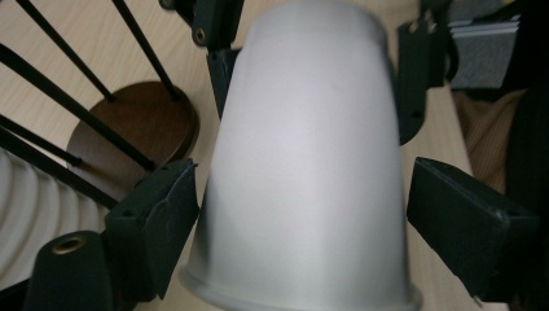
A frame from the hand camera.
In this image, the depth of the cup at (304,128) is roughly 3 inches.
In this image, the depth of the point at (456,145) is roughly 7 inches.
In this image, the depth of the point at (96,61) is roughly 12 inches.
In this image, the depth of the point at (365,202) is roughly 3 inches.
